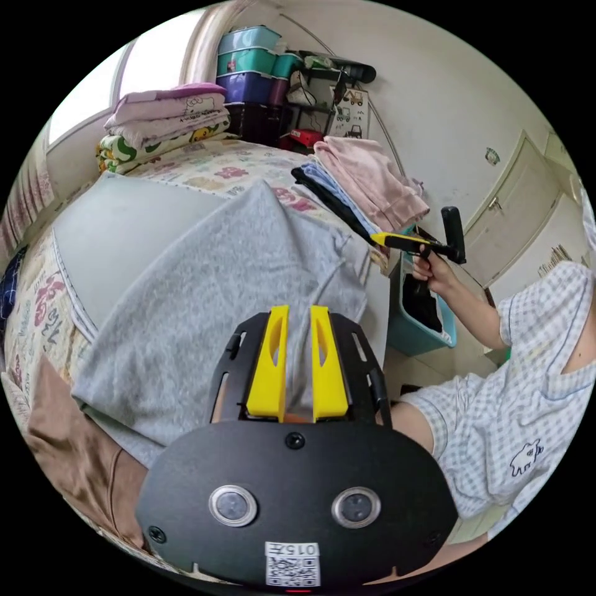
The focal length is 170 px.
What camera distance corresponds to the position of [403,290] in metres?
0.945

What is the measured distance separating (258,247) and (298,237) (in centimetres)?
11.8

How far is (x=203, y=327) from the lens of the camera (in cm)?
26.6

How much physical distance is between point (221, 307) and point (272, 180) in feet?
2.437

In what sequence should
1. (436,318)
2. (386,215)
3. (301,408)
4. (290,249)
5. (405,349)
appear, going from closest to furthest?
(301,408)
(290,249)
(386,215)
(436,318)
(405,349)

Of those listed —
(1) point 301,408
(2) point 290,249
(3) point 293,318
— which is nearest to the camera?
(1) point 301,408

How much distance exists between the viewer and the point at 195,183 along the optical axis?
1.923ft

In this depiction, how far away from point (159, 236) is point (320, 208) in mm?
593

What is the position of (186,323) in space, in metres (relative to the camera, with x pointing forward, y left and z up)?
(0.263, 0.195, -0.033)

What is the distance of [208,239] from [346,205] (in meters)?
0.537

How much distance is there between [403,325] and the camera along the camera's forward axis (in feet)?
2.762

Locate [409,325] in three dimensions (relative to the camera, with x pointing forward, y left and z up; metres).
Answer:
(0.809, -0.577, -0.110)

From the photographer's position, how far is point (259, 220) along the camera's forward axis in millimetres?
414

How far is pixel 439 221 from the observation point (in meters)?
2.038

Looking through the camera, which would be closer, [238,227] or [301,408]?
[301,408]

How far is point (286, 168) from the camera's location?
853 mm

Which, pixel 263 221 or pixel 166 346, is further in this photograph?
pixel 263 221

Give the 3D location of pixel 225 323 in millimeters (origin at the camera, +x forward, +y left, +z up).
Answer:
(274, 124, -32)

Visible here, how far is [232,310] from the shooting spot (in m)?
0.288

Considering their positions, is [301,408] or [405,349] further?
[405,349]

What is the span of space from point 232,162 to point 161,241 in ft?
2.595

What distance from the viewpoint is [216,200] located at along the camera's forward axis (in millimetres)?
505

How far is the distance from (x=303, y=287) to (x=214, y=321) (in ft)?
0.567
